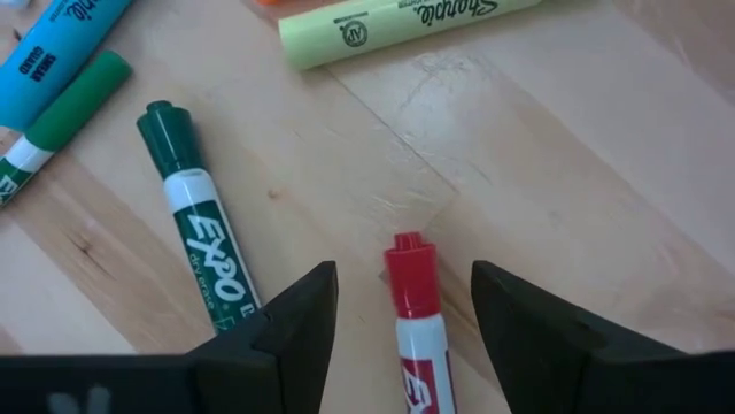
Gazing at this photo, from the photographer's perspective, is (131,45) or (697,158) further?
(131,45)

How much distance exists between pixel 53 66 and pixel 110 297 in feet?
0.298

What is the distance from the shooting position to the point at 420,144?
0.454 ft

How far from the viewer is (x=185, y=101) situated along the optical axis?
0.147m

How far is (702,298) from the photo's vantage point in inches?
5.06

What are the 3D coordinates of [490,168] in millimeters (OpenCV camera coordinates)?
(45, -15, 136)

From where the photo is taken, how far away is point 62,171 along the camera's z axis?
15.1cm

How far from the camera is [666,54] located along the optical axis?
0.131 m

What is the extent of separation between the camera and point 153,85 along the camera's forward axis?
0.148m

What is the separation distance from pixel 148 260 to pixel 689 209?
0.664 ft

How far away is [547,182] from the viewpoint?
0.134m

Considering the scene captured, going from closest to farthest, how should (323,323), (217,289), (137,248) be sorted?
(323,323), (217,289), (137,248)

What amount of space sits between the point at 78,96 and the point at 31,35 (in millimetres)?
25

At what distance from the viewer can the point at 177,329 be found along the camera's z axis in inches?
5.75

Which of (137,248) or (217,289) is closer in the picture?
(217,289)

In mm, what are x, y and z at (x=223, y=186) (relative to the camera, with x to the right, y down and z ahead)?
(-57, -9, 145)

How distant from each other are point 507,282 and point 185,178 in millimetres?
109
